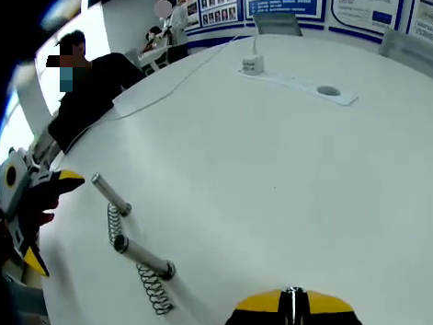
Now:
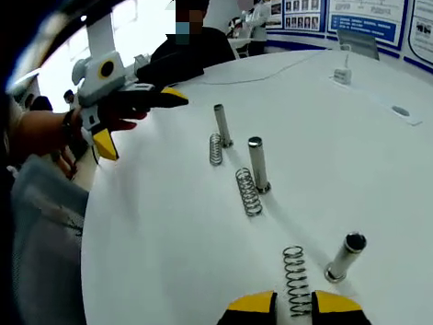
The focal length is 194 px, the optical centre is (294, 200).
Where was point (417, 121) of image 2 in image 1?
[352, 98]
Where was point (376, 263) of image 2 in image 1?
out of view
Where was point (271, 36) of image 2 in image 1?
[191, 37]
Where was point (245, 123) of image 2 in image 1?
[141, 171]
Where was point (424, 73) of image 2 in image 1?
[352, 39]
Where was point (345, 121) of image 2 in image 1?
[255, 130]
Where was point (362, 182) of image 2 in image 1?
[284, 225]
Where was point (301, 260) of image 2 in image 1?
out of view
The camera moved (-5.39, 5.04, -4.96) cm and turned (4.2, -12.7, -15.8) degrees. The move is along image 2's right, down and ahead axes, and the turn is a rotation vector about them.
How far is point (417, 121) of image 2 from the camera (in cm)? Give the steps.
Match in image 1: (352, 98)
Lens distortion: too large to triangulate
Depth by eye ~ 30.8 cm
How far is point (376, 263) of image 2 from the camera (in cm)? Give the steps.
Match in image 1: out of view, so can't triangulate
Depth by eye ~ 14.2 cm
